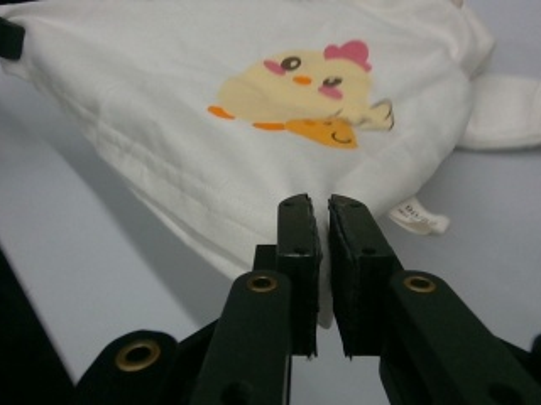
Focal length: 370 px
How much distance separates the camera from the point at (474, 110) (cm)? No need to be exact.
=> 25 cm
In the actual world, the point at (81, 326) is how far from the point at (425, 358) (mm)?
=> 187 mm
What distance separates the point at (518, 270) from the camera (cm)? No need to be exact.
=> 18 cm
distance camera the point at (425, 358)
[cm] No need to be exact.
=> 5 cm
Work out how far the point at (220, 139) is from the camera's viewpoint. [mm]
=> 155 mm
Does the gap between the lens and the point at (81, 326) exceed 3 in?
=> yes
